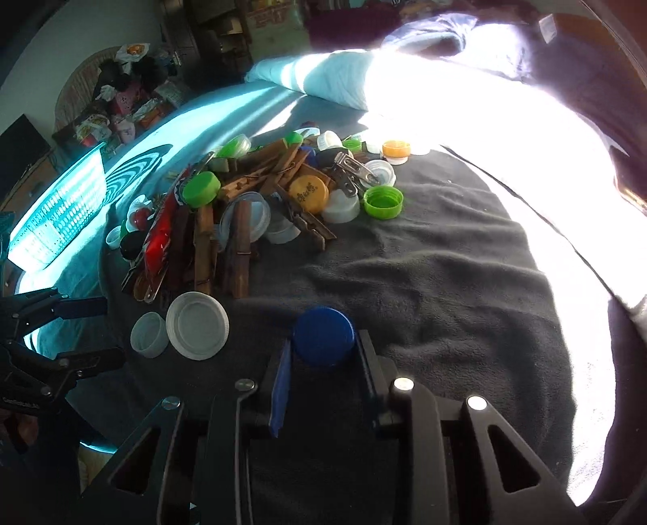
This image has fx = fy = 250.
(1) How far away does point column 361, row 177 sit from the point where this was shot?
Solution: 191 millimeters.
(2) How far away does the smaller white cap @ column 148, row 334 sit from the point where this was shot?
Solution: 137 millimeters.
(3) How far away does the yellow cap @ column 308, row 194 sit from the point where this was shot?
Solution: 174 millimeters.
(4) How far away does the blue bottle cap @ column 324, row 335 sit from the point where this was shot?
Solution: 111 millimeters.
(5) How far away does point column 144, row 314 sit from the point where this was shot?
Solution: 157 millimeters.
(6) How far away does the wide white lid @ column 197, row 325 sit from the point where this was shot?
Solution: 131 millimeters.
